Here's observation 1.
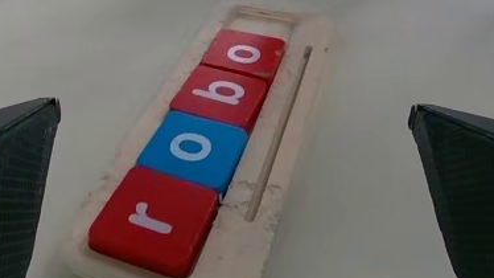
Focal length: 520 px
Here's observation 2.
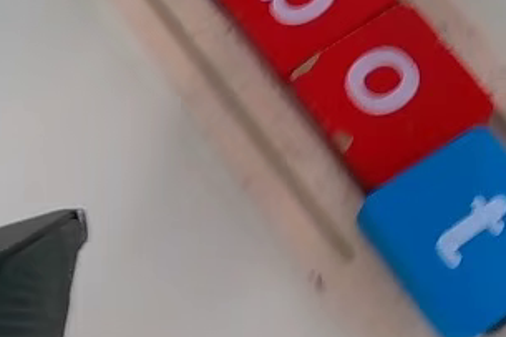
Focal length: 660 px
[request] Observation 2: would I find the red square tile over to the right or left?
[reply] right
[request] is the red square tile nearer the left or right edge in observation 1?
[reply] left
